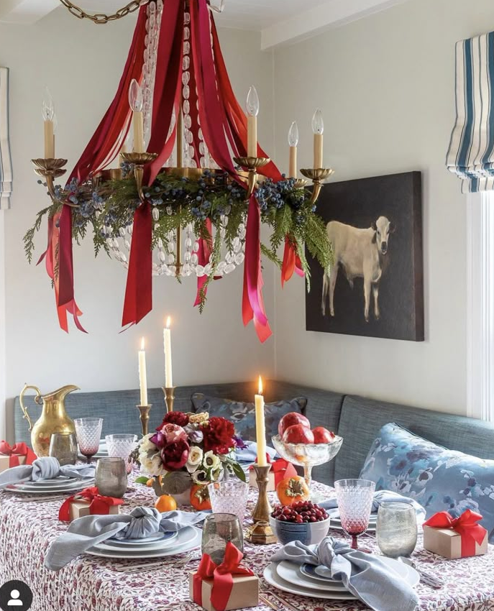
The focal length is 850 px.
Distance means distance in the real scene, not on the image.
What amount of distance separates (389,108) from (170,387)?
1810mm

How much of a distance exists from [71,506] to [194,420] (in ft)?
1.27

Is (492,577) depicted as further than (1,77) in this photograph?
No

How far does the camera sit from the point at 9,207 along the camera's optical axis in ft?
12.8

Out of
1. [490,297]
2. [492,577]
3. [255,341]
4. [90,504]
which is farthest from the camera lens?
[255,341]

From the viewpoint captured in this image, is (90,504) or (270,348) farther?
(270,348)

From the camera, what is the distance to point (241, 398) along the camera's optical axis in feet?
14.5

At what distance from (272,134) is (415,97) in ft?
3.72

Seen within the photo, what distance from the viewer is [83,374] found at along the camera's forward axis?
4.12 meters

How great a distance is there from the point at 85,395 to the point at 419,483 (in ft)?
5.74

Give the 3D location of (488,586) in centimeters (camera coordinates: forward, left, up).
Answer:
(172, -49, -57)

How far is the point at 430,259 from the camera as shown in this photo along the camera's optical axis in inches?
137

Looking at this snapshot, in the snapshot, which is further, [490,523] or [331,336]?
[331,336]

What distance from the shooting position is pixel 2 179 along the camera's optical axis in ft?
12.6

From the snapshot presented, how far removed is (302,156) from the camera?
437 cm

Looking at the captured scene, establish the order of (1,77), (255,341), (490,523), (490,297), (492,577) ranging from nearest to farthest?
(492,577) → (490,523) → (490,297) → (1,77) → (255,341)

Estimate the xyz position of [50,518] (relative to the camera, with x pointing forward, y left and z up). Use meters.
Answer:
(2.24, 0.52, -0.56)

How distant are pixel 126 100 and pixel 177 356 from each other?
7.51ft

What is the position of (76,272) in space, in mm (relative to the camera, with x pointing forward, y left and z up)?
(4078, 819, 157)

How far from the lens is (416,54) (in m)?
3.54

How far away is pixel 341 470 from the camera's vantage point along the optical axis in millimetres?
3609

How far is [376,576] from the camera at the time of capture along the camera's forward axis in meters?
1.63

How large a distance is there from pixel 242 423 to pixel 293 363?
0.68 meters
